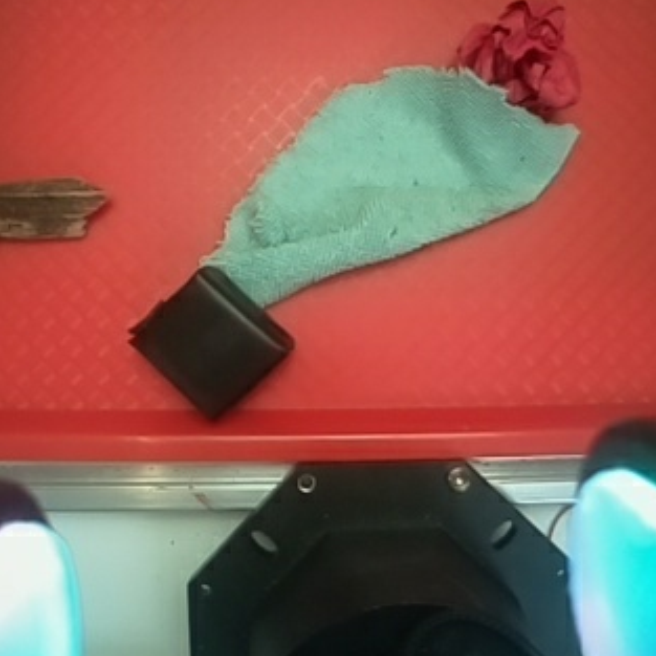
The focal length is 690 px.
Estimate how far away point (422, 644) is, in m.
0.198
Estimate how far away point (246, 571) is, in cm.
26.4
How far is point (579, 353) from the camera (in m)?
0.284
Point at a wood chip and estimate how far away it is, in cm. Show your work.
Position in the image: (17, 210)
Endpoints: (19, 180), (22, 239)
Size in pixels = sqrt((22 - 19)**2 + (239 - 180)**2) = 59 px
Actual size ~ 2.3 cm
Distance from the camera = focal length * actual size / size in pixels = 690 * 2.3 / 59 = 26.9 cm
